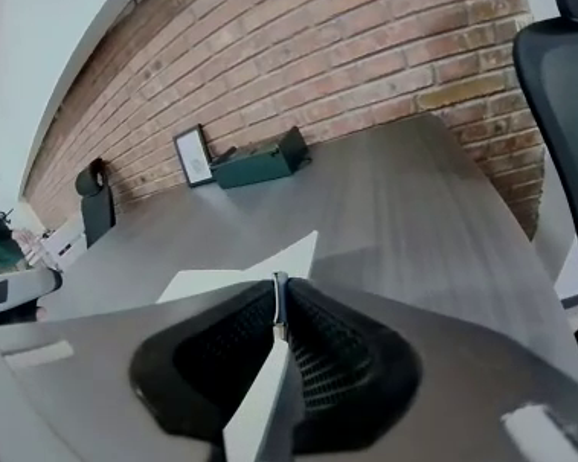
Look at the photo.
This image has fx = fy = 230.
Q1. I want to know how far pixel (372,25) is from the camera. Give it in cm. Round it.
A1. The depth is 36 centimeters.

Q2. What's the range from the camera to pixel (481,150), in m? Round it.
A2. About 0.49 meters.

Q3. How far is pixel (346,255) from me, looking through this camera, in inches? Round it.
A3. 11 inches, roughly.

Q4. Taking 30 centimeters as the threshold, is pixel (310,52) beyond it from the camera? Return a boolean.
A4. true

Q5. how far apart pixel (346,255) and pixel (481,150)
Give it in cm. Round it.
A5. They're about 55 centimeters apart.

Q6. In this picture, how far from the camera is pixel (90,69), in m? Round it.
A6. The depth is 0.63 meters.

